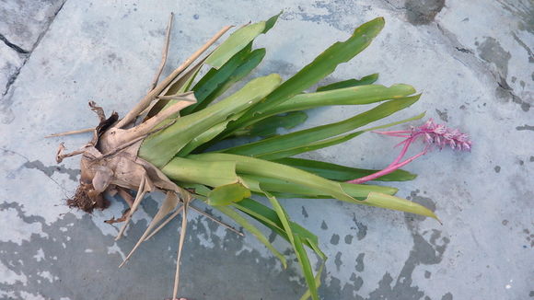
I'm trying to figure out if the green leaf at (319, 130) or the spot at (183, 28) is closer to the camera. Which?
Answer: The green leaf at (319, 130).
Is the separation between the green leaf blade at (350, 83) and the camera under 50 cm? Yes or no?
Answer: No.
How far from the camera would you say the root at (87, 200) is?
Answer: 82.1 cm.
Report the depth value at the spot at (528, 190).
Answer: 89.0 cm.
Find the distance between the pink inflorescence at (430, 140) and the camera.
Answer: 85.1 cm.
